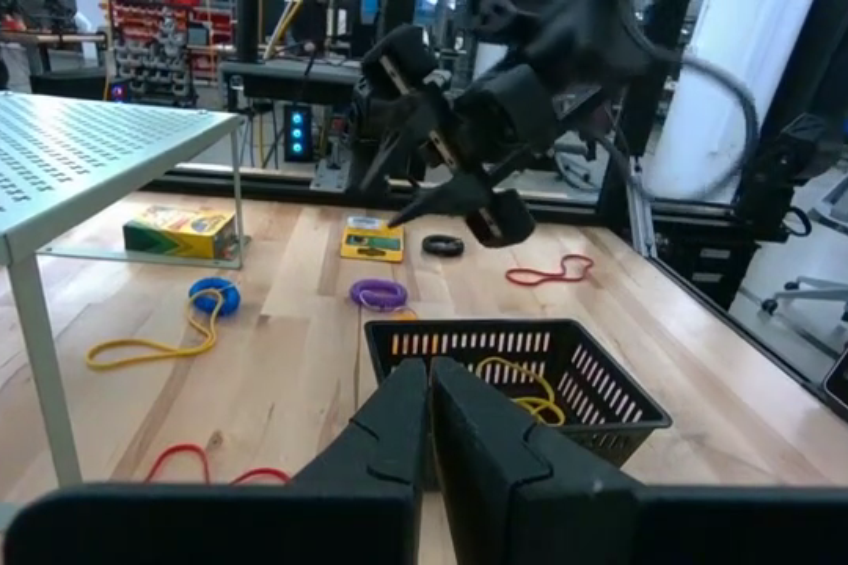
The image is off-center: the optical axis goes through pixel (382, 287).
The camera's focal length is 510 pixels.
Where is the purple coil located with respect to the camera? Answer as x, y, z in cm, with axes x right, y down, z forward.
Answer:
-0.7, 0.5, 50.1
